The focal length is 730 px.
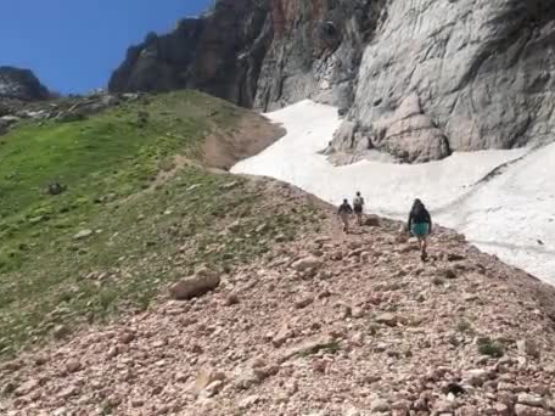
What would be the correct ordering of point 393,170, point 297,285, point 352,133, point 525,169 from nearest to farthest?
point 297,285, point 525,169, point 393,170, point 352,133

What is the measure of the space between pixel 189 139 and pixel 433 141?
3048 centimetres

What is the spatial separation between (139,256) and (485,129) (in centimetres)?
2518

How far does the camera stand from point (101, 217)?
128ft

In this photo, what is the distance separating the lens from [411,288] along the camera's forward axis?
17704mm

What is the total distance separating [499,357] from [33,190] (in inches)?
1836

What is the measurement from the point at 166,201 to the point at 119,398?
21567 millimetres

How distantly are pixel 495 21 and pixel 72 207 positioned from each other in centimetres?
2951

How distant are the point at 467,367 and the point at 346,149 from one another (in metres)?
41.2

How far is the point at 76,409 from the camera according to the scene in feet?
51.9

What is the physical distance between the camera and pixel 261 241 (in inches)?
964

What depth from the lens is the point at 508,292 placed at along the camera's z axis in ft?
56.3

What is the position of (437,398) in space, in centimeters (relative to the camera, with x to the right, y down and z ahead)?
(264, 314, 1197)

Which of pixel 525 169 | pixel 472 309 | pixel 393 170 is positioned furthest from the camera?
pixel 393 170

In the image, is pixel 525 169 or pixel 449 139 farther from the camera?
pixel 449 139

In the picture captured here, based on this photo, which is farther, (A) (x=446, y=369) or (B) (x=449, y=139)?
(B) (x=449, y=139)

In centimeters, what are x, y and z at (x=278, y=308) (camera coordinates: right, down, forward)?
(2, 256, 1852)

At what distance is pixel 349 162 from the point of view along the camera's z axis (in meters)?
50.3

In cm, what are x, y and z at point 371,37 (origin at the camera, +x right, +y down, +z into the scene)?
(887, -1608, 6830)

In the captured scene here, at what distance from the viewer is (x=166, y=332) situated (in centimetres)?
1878

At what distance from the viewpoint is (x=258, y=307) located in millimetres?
18982

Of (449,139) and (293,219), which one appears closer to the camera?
(293,219)

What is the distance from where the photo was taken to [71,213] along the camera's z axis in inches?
1683
